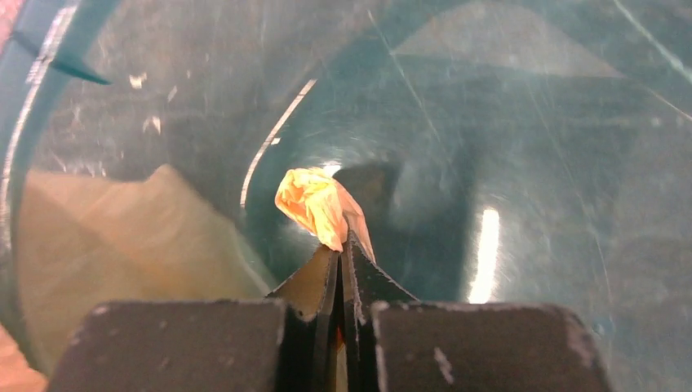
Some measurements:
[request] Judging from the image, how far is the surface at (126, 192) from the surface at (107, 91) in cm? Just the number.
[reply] 5.3
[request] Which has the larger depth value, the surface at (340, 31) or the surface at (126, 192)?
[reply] surface at (126, 192)
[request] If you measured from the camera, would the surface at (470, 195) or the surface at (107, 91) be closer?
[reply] surface at (470, 195)
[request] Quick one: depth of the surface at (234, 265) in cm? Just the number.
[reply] 17.1
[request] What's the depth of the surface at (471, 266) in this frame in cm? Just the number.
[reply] 14.4
